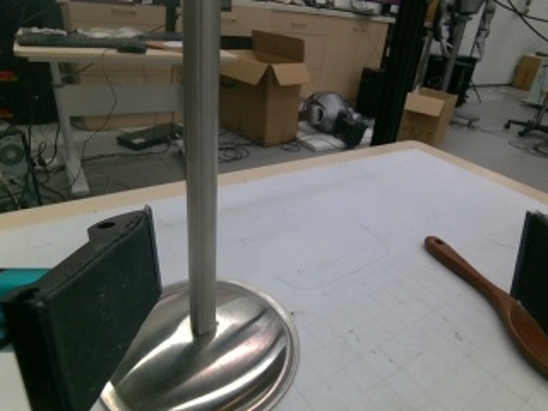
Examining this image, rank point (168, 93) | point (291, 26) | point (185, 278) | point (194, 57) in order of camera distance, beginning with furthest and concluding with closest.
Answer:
point (291, 26) > point (168, 93) > point (185, 278) > point (194, 57)

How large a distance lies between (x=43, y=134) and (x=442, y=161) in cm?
232.6

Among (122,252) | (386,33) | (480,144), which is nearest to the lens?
(122,252)

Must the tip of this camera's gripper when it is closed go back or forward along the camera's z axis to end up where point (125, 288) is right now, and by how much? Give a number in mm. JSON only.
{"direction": "back", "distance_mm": 36}

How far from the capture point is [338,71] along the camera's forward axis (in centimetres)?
322.6

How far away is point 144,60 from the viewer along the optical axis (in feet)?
4.839

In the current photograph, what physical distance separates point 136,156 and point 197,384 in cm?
204.2

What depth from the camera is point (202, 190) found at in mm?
223

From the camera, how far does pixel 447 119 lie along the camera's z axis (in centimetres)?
281.8

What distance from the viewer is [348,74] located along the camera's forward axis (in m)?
3.308

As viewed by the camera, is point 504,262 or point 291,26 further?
point 291,26

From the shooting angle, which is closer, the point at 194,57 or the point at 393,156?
the point at 194,57

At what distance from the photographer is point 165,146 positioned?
229.4 cm

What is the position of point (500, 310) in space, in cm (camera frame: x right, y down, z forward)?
(21.3, 9.9, 33.3)

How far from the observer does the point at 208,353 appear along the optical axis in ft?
0.913

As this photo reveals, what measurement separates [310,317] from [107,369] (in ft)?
0.885

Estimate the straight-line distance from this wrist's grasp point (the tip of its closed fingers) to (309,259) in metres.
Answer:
0.288

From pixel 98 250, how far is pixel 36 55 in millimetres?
1545

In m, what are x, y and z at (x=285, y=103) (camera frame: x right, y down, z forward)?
(0.073, -0.634, 2.314)

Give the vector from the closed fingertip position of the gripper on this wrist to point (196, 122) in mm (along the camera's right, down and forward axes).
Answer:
(-59, -52, 91)

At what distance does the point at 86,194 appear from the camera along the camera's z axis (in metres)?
1.671

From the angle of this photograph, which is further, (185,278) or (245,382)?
(185,278)

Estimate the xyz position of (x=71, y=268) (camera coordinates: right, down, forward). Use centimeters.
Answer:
(-3.4, 1.0, 6.4)

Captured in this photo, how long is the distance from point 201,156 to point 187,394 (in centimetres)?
15.9

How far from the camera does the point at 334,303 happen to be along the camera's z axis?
339 mm

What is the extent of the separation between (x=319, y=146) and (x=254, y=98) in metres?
0.518

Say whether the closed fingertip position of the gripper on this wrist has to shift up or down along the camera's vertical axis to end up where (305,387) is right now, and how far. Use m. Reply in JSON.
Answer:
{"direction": "down", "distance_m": 0.123}
